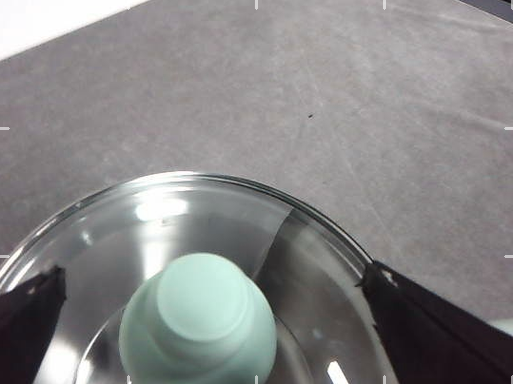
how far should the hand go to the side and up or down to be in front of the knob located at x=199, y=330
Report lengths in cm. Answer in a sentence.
For a straight-on approach to the knob located at x=199, y=330, shift the end effector 0.5 cm left and 1.1 cm down.
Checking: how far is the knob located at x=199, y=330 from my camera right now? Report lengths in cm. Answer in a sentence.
Measured from the camera, the knob located at x=199, y=330 is 11.8 cm away.
